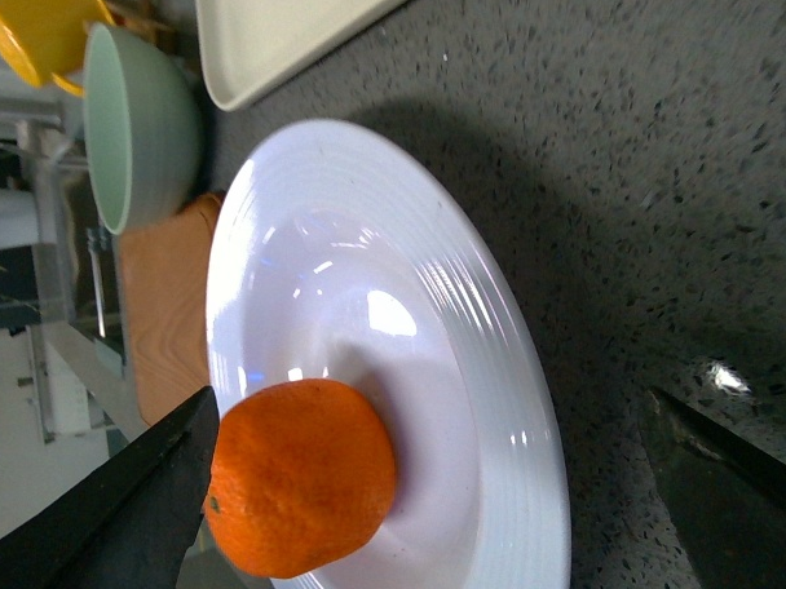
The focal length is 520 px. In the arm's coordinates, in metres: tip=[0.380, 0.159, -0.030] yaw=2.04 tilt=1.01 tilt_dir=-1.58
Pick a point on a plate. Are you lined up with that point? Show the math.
Plate: at (504, 397)
Going straight down, the gripper lands at: (513, 376)
Gap right in the image: about -0.002 m
Gap up in the image: about -0.007 m
Image right, in the arm's axes = (cos(yaw), sin(yaw)) = (cos(2.04), sin(2.04)) = (-0.452, 0.892)
Image up, in the arm's axes = (-sin(yaw), cos(yaw)) = (-0.892, -0.452)
Move = gap right * image right + gap up * image up = -0.002 * (-0.452, 0.892) + (-0.007) * (-0.892, -0.452) = (0.007, 0.001) m
New position = tip + move = (0.380, 0.159) + (0.007, 0.001) = (0.387, 0.160) m
Length of the move = sqrt(0.007^2 + 0.001^2) = 0.007 m
Lined up (within 0.02 m)? 0.007 < 0.02, so yes
